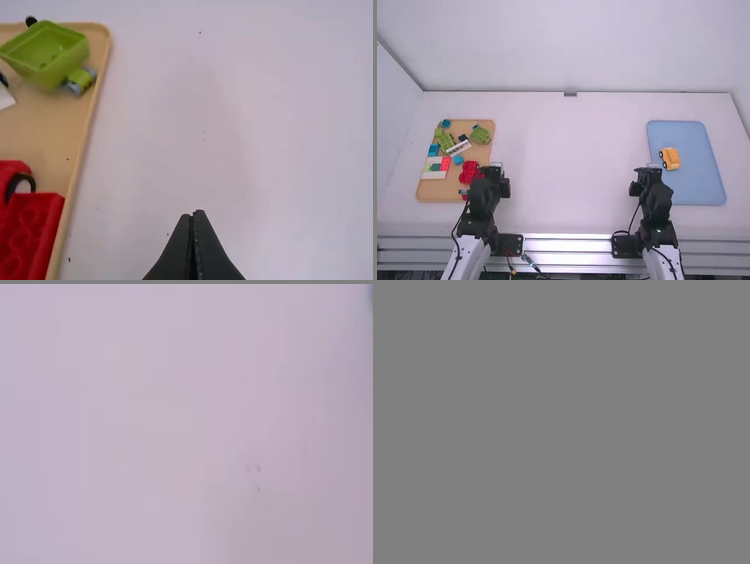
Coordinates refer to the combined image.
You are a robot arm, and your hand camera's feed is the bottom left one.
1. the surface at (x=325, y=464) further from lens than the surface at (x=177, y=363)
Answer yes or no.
No.
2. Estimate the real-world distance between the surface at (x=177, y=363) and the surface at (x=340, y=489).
About 12.0 centimetres apart.
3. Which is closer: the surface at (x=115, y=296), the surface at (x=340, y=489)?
Going with the surface at (x=340, y=489).
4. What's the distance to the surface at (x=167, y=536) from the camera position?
Its depth is about 23.6 centimetres.
